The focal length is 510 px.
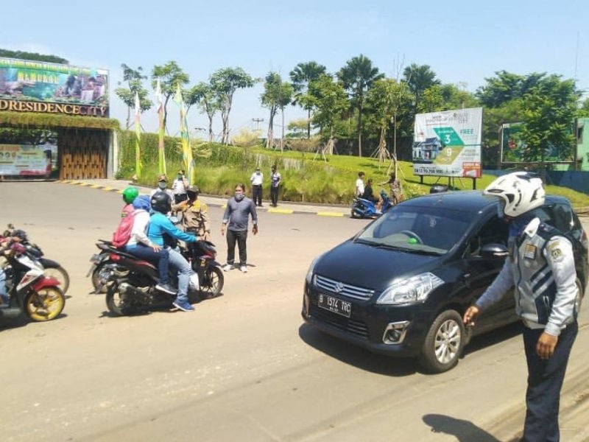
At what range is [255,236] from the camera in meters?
14.3

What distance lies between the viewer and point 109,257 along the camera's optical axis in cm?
720

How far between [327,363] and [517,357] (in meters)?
2.07

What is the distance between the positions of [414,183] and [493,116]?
113 ft

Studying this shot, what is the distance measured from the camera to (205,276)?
790 centimetres

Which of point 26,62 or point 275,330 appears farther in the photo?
point 26,62

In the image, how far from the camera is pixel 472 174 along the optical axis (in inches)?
998

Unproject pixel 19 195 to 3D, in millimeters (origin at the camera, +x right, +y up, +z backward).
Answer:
(-13949, 1288, -26047)

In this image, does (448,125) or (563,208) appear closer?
(563,208)

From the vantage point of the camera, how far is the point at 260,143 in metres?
48.9

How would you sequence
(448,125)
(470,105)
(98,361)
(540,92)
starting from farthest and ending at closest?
(470,105), (540,92), (448,125), (98,361)

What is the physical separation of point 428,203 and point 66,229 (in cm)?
1176

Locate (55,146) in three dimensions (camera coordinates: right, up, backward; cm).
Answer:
(-1838, 569, -3950)

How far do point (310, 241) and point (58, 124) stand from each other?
2714 centimetres

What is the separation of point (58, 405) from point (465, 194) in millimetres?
5199

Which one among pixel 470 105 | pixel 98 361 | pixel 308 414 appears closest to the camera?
pixel 308 414

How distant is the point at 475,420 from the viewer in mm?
4105

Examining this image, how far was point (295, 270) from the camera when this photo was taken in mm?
10305

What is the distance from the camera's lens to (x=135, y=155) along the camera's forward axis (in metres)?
38.5

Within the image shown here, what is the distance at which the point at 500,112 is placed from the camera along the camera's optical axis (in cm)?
6016

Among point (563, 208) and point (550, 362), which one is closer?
point (550, 362)

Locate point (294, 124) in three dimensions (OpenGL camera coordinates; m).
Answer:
(-0.05, 13.16, -70.31)

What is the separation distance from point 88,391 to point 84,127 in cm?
3497
